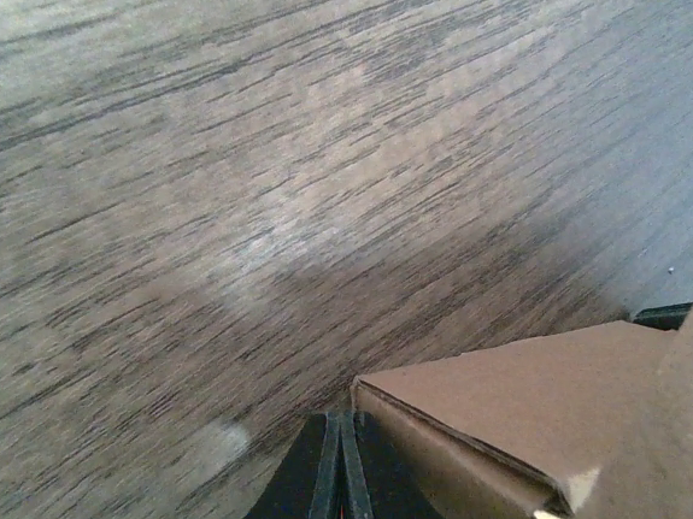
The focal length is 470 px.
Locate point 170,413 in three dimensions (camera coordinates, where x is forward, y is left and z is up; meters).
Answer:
(0.083, 0.032, -0.028)

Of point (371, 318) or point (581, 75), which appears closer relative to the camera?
point (371, 318)

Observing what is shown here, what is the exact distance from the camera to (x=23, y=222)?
0.231 ft

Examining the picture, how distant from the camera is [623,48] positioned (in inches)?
5.18

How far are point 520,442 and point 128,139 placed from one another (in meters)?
0.080

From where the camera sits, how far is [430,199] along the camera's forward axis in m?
0.106

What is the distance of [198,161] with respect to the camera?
0.268 feet

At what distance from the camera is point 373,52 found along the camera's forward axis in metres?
0.096

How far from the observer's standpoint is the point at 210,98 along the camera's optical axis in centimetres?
8.2

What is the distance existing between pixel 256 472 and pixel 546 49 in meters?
0.119

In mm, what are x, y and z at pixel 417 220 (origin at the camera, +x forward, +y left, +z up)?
(104, -16, 8)

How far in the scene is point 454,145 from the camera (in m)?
0.107

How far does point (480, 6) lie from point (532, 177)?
4.2 centimetres

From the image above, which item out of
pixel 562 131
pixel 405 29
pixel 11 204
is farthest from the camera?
pixel 562 131

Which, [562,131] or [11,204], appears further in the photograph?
[562,131]

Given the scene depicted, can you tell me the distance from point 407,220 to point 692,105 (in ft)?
0.372

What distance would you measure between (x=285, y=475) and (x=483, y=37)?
0.328ft

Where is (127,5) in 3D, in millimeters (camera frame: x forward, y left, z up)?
(74, 35, 40)

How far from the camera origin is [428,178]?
0.105 metres

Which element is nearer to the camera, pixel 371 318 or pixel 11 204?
pixel 11 204

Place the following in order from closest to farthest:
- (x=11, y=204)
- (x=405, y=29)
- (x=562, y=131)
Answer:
1. (x=11, y=204)
2. (x=405, y=29)
3. (x=562, y=131)

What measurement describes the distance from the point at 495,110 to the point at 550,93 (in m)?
0.019

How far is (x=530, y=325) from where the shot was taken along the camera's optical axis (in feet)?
0.408
